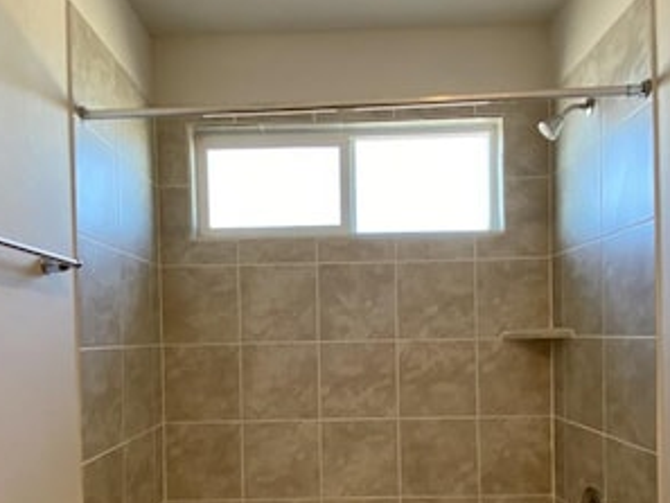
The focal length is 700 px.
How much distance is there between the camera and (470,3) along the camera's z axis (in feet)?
8.13

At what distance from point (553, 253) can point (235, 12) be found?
1379 millimetres

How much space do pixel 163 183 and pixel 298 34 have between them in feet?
2.38

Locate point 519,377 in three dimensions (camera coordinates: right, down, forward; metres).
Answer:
(0.67, 0.47, 2.51)

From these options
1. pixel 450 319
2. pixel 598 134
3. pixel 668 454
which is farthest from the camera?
pixel 450 319

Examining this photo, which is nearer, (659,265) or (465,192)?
(659,265)

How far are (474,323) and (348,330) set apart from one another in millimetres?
460

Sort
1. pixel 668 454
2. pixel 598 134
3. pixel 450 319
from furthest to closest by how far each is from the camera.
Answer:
pixel 450 319 → pixel 598 134 → pixel 668 454

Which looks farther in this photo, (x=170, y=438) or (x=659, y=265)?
(x=170, y=438)

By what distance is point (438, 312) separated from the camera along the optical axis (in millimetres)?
2544

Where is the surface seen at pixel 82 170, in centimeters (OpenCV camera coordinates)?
(-66, -20, 187)

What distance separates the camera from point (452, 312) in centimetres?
254

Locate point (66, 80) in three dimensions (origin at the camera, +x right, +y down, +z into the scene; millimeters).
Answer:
(-671, -416, 1823)

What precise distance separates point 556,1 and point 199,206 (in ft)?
4.68

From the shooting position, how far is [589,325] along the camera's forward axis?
216cm

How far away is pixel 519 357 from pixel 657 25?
1176mm

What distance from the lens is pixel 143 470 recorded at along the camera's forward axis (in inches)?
87.4

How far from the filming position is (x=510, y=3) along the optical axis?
8.18 feet

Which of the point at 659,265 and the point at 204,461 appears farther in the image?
the point at 204,461

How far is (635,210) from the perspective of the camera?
6.12ft

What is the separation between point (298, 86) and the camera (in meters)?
2.65

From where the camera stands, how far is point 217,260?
101 inches

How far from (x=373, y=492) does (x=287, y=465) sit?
33 centimetres
